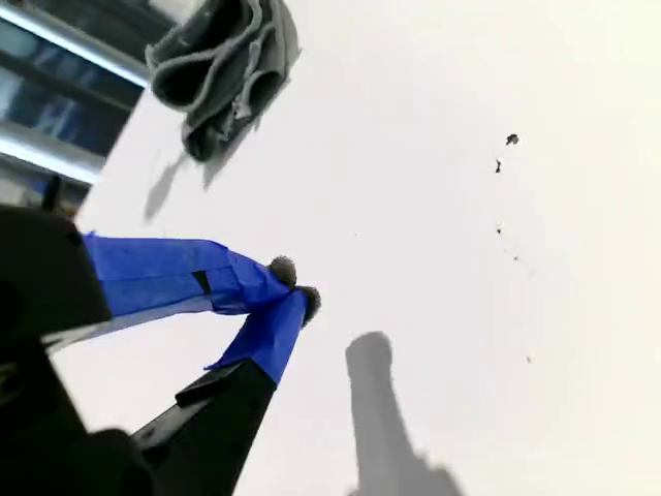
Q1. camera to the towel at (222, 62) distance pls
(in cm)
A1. 29.9 cm

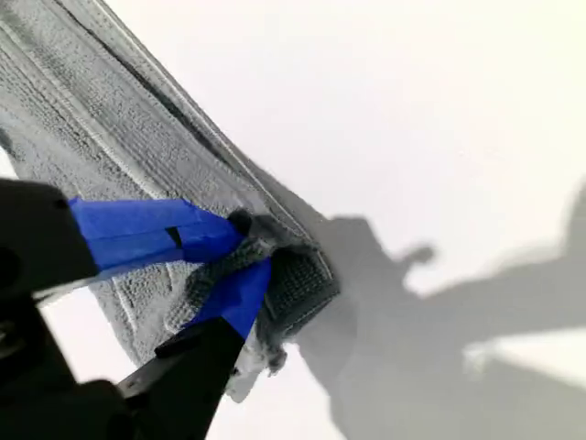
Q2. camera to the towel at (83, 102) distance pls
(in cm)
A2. 17.5 cm

